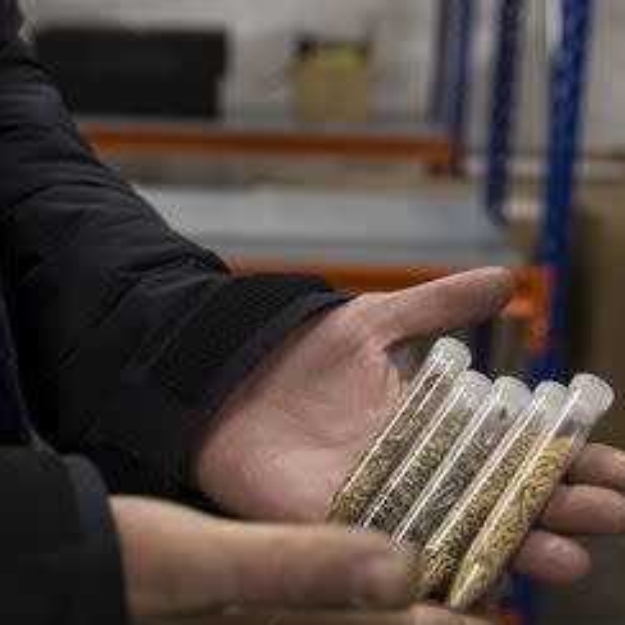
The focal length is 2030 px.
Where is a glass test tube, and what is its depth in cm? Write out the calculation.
Location: (531, 490)
Opposite edges: (454, 608), (600, 380)
Size in the image = √((600 − 454)² + (608 − 380)²) = 271 px
True size ≈ 10.0 cm
Distance = focal length × true size / size in the image = 2030 × 10.0 / 271 = 74.9 cm
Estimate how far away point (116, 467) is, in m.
0.745
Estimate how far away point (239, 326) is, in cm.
74.6
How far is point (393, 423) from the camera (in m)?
0.775
